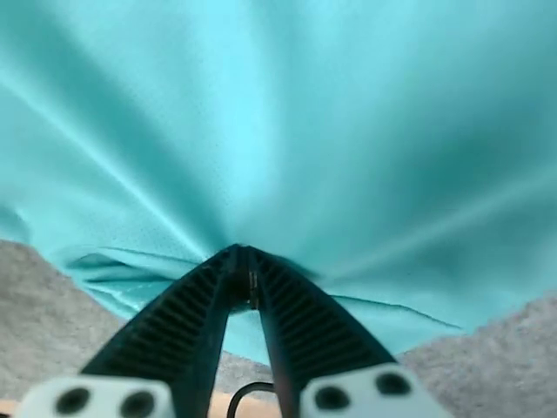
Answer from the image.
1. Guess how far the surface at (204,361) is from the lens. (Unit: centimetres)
Approximately 9.1 centimetres.
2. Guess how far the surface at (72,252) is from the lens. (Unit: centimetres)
Approximately 12.9 centimetres.
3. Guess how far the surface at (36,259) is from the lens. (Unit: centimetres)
Approximately 13.8 centimetres.
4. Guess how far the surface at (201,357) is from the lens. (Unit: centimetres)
Approximately 8.9 centimetres.
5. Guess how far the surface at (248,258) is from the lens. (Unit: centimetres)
Approximately 12.3 centimetres.
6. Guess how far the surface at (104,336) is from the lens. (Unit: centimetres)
Approximately 16.4 centimetres.
